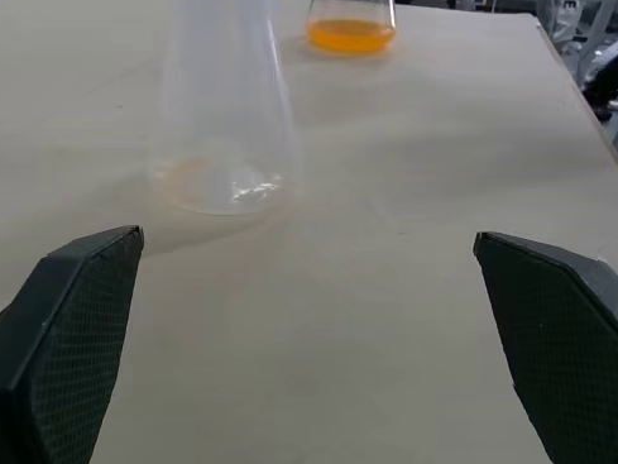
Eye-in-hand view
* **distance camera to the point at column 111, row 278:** 8.3 centimeters.
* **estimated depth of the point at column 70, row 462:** 6.6 centimeters.
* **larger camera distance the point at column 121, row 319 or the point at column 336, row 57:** The point at column 336, row 57.
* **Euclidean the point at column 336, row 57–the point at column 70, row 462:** 51.2 centimeters.
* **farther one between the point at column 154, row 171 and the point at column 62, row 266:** The point at column 154, row 171.
